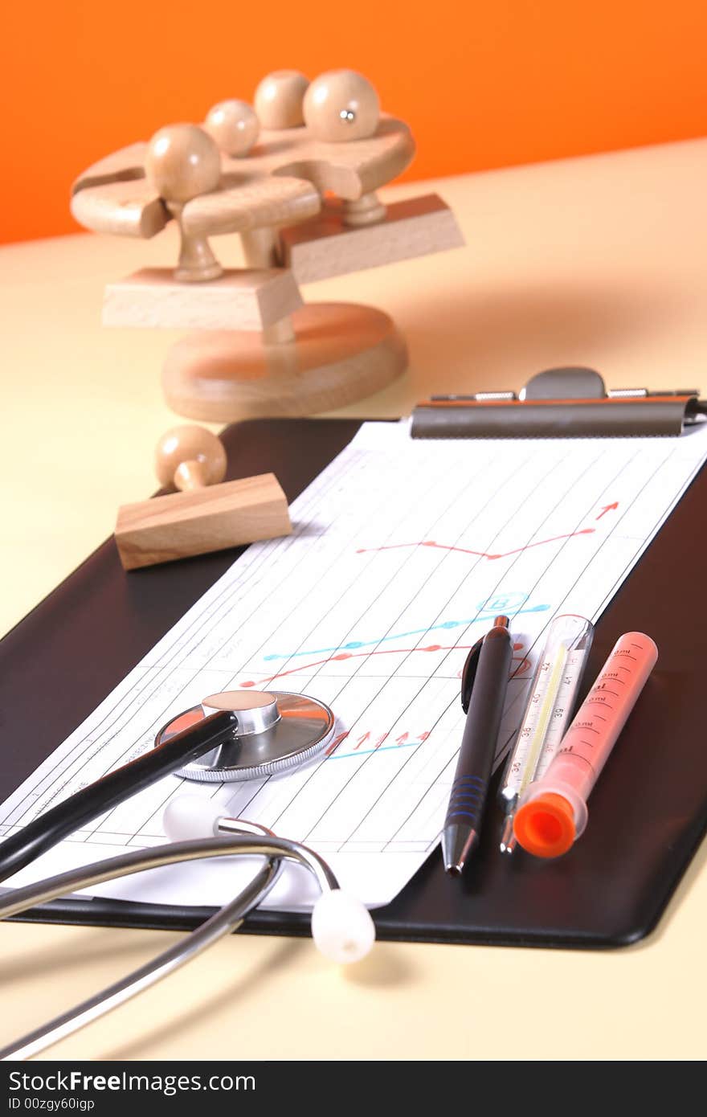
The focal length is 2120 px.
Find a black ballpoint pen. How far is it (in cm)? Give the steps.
Position in the image: (476, 742)
Edges: (454, 873), (498, 616)
Apparent size = √((498 − 454)² + (873 − 616)²) = 261 px
Physical size ≈ 9.0 cm
Depth = focal length × physical size ÷ apparent size = 2120 × 9.0 ÷ 261 = 73.1 cm
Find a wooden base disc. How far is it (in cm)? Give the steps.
Position in the image: (285, 368)
Edges: (165, 388), (403, 343)
Apparent size = √((403 − 165)² + (388 − 343)²) = 242 px
Physical size ≈ 13.3 cm
Depth = focal length × physical size ÷ apparent size = 2120 × 13.3 ÷ 242 = 116.5 cm
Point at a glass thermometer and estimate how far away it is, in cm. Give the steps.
Position in the image: (544, 712)
Edges: (501, 853), (578, 618)
Apparent size = √((578 − 501)² + (853 − 618)²) = 247 px
Physical size ≈ 8.7 cm
Depth = focal length × physical size ÷ apparent size = 2120 × 8.7 ÷ 247 = 74.7 cm
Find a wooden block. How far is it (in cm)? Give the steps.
Position in the image: (201, 300)
Edges: (103, 304), (300, 297)
Apparent size = √((300 − 103)² + (304 − 297)²) = 197 px
Physical size ≈ 10.0 cm
Depth = focal length × physical size ÷ apparent size = 2120 × 10.0 ÷ 197 = 107.6 cm
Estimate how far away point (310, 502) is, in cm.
96.9
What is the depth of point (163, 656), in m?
0.84
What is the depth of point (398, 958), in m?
0.68
